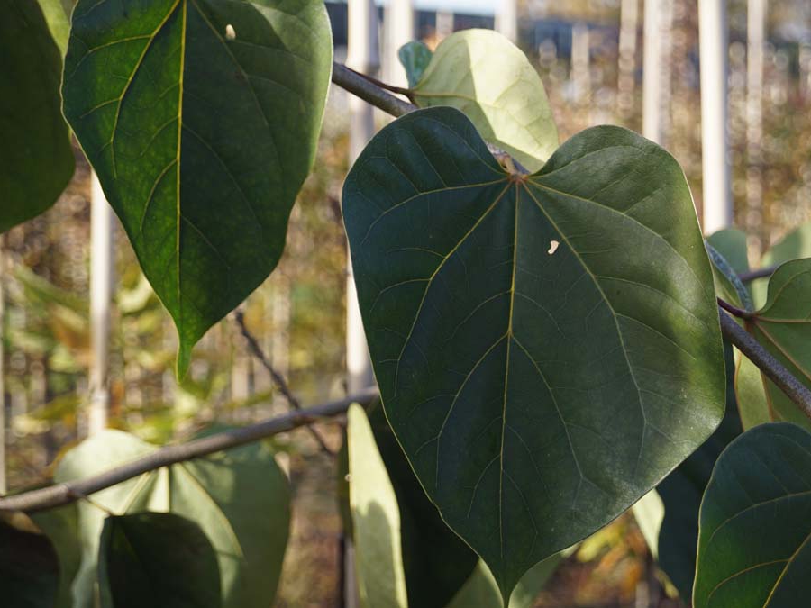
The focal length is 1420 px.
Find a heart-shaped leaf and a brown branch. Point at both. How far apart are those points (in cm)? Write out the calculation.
Heart-shaped leaf: at (533, 329), depth ≈ 32.0 cm
Brown branch: at (727, 323), depth ≈ 33.9 cm
Gap in the image plane ≈ 4.7 cm
Depth gap = 33.9 - 32.0 = 1.9 cm
Distance = sqrt(gap in the image plane^2 + depth gap^2) = sqrt(4.7^2 + 1.9^2) = 5.1 cm
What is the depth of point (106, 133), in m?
0.326
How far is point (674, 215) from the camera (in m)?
0.317
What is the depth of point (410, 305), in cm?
31.2
